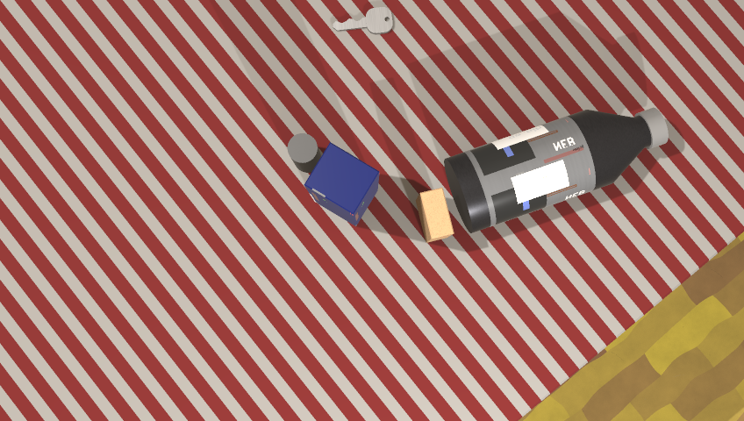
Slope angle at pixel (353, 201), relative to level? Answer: 1 degree
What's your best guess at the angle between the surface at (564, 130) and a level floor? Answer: 38 degrees
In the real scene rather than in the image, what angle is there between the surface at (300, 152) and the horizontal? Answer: 0 degrees
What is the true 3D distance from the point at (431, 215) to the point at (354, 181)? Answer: 8 cm
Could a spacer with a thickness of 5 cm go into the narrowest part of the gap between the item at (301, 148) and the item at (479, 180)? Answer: yes
